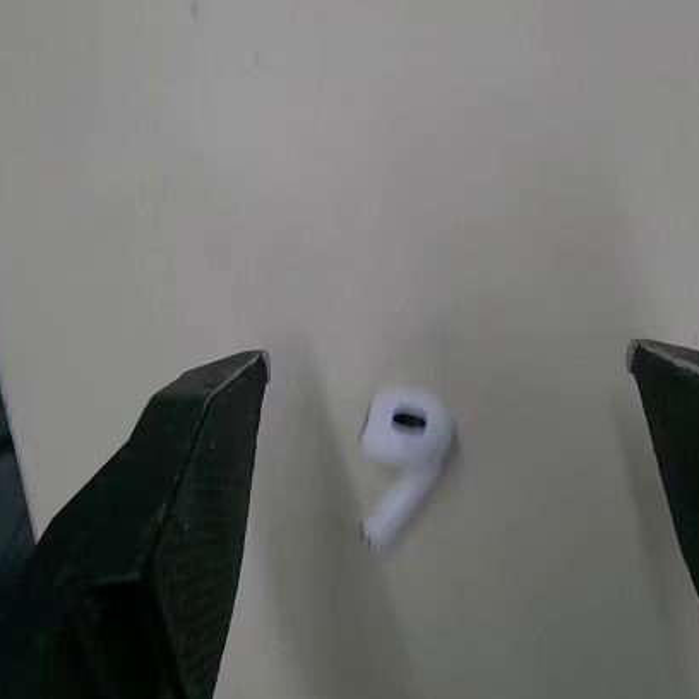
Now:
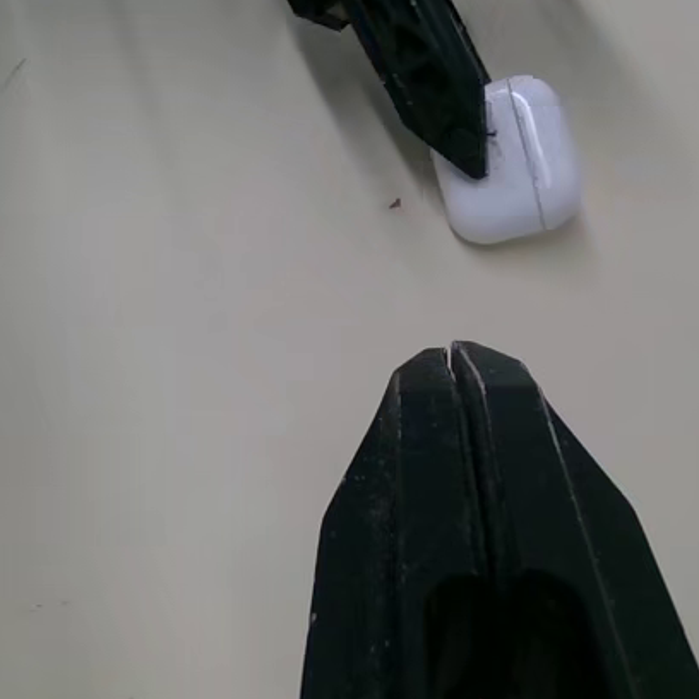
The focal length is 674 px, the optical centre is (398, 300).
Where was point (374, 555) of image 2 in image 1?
on the gripper
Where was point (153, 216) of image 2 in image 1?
out of view
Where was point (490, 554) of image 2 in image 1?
on the gripper
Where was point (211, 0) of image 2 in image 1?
out of view
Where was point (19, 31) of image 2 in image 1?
out of view
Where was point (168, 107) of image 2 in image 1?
out of view
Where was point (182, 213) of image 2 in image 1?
out of view
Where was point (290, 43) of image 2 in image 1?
out of view
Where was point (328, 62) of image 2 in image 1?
out of view
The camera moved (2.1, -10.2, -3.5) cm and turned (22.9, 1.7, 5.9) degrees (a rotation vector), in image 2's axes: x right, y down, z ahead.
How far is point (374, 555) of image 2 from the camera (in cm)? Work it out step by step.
Same point in image 1: it moves with the camera, so can't triangulate
Depth ≈ 6.1 cm
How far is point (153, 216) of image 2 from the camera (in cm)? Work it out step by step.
Same point in image 1: out of view, so can't triangulate
Depth ≈ 22.9 cm
